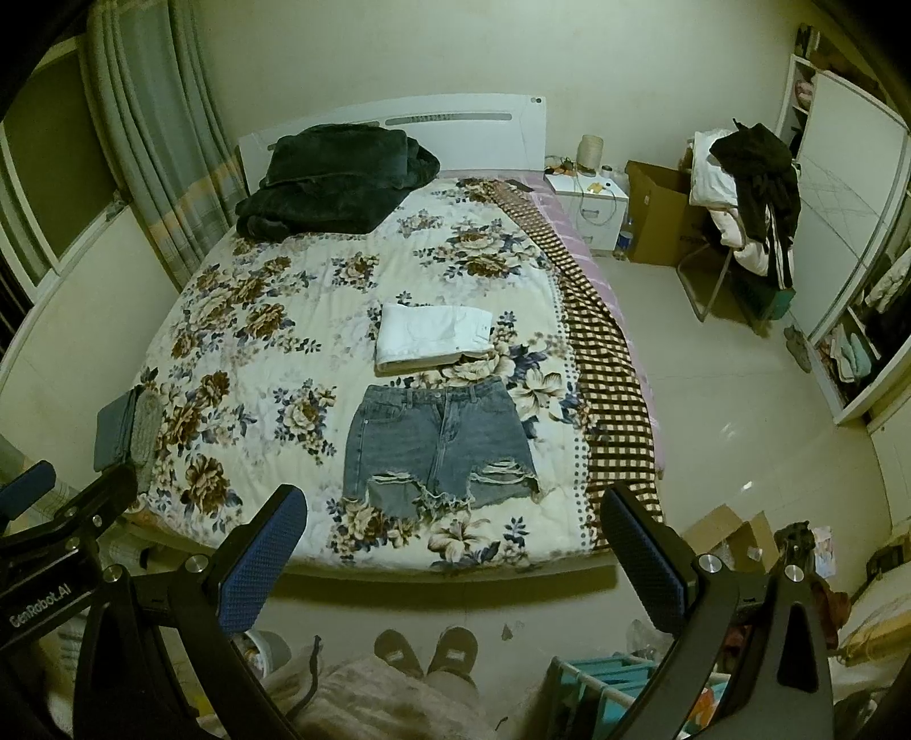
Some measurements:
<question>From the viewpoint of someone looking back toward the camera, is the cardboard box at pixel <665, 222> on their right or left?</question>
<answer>left</answer>
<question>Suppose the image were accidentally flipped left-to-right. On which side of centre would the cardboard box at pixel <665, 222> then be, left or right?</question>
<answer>left</answer>
